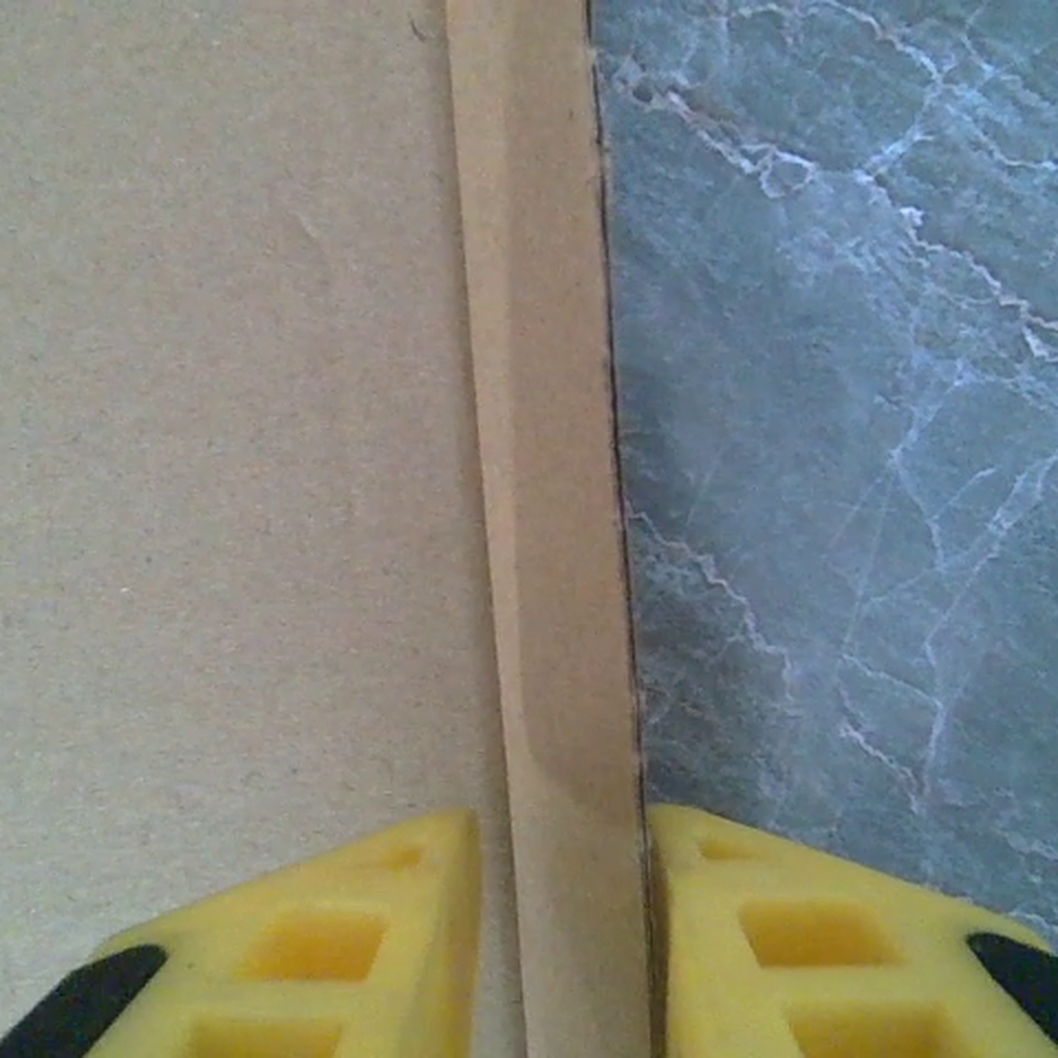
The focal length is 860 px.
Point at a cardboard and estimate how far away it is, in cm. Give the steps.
Location: (525, 100)
Edge pixels: (487, 532), (619, 523)
Size in pixels = sqrt((619 - 487)**2 + (532 - 523)**2) = 132 px
Physical size ~ 1.4 cm
Depth = focal length * physical size / size in pixels = 860 * 1.4 / 132 = 9.1 cm
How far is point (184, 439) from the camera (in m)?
0.107
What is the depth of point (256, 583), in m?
0.109
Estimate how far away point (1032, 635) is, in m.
0.110
